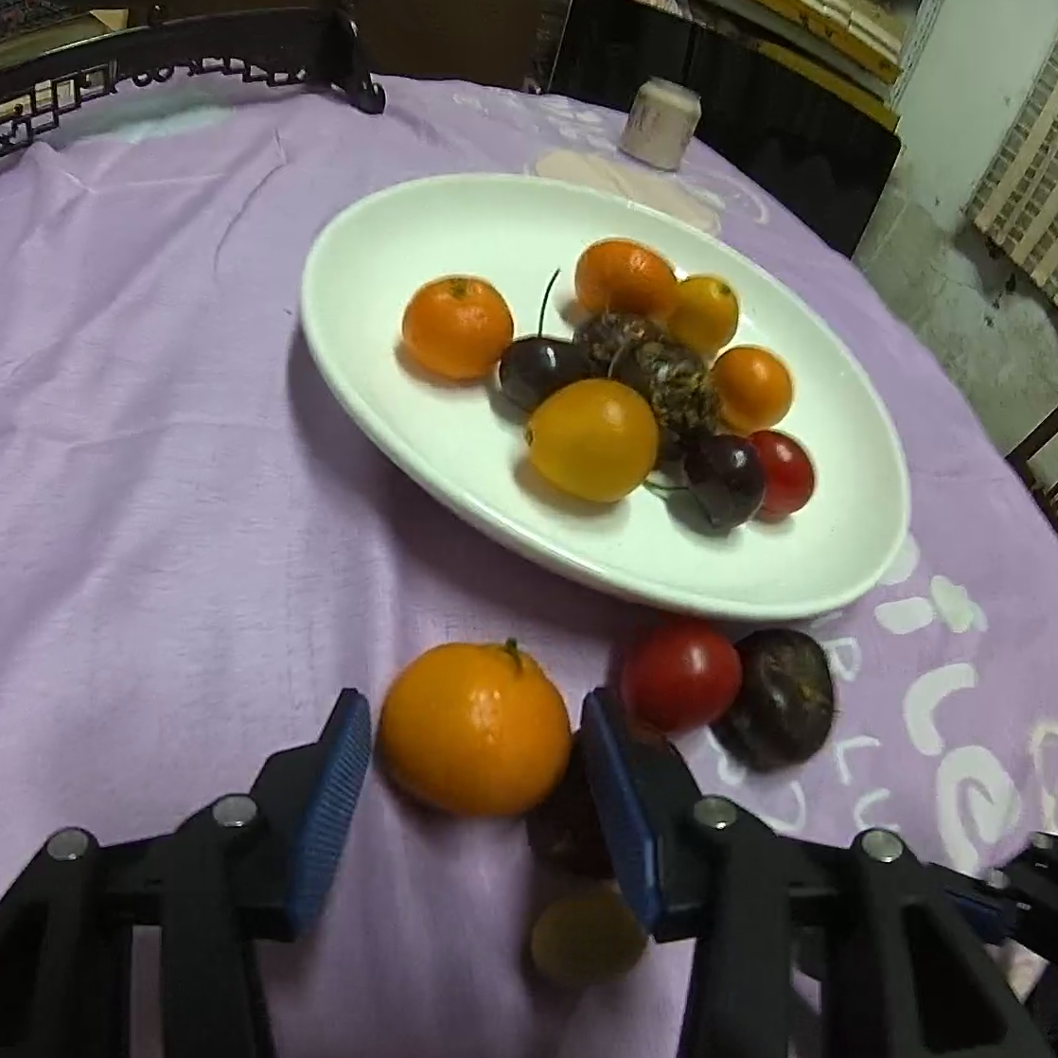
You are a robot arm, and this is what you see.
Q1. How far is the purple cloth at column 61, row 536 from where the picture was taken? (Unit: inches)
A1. 5.3

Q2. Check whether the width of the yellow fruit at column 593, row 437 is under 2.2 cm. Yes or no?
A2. no

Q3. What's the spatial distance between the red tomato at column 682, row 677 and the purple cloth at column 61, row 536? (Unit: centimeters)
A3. 17.2

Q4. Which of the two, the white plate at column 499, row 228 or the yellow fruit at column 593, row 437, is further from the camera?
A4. white plate

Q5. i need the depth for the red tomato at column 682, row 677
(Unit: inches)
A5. 5.3

